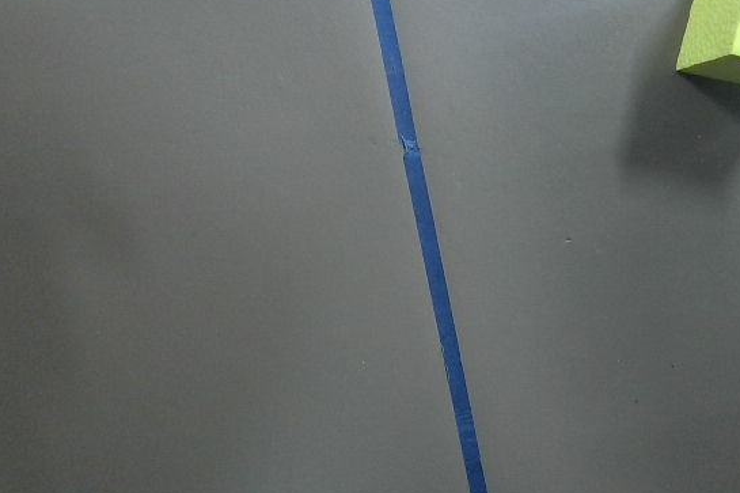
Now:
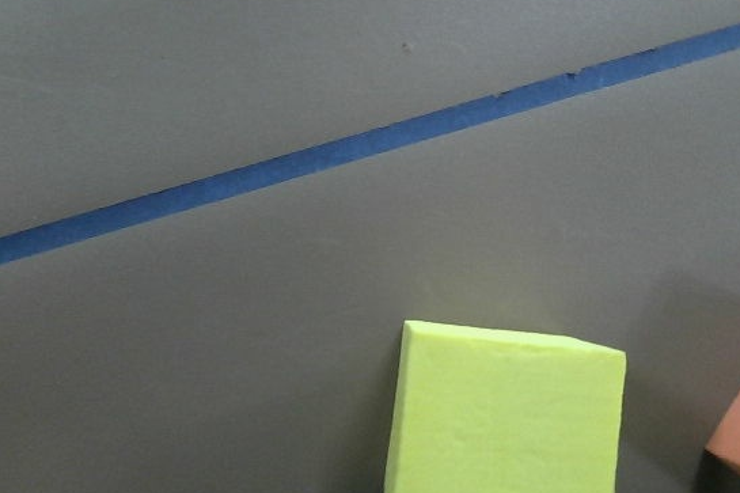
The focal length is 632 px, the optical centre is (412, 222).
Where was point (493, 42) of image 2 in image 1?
out of view
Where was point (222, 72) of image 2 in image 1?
out of view
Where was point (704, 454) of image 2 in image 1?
out of view
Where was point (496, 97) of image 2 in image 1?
out of view
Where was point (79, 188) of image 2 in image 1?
out of view
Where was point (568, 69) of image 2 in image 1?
out of view
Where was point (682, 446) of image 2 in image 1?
out of view
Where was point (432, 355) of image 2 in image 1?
out of view
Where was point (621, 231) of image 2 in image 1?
out of view
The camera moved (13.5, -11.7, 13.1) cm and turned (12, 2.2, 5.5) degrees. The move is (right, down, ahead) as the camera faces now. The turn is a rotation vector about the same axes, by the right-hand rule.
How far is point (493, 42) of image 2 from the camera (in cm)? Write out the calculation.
Same point in image 1: out of view, so can't triangulate
Depth ≈ 25.0 cm
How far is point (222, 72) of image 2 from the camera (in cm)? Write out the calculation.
Same point in image 1: out of view, so can't triangulate
Depth ≈ 24.4 cm
